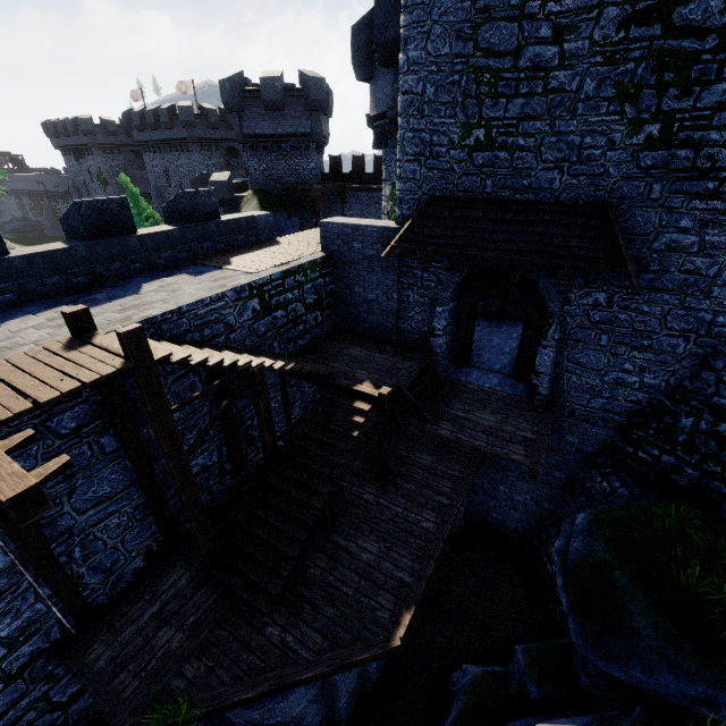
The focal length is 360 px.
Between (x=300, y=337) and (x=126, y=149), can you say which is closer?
(x=300, y=337)

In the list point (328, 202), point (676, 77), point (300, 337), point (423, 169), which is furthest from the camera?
point (328, 202)

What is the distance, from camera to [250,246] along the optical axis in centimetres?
1346

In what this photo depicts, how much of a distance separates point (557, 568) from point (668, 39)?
11126 millimetres

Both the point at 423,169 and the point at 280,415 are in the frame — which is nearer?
the point at 423,169

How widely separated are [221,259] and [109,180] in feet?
175

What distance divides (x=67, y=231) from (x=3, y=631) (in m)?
9.21

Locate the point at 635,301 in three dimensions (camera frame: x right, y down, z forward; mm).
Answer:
(6588, -1493, 8766)

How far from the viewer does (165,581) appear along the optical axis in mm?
8773

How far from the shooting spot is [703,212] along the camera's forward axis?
751 centimetres

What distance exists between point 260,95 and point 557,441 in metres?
27.1

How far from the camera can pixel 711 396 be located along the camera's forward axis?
27.9ft

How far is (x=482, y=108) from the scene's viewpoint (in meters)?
8.68

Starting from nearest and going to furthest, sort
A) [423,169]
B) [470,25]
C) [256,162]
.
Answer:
[470,25], [423,169], [256,162]

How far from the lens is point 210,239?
484 inches

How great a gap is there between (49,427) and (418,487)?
29.7 ft

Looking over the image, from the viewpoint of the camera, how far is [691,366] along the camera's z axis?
8.76 metres

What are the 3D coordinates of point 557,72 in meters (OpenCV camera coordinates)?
(4.15, -6.20, 7.73)

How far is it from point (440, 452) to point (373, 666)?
20.2 feet

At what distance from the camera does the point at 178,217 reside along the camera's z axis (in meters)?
11.8

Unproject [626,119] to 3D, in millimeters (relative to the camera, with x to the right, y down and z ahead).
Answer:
(5452, -5030, 7504)

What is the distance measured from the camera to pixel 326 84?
24.1 metres

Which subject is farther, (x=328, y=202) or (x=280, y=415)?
(x=328, y=202)
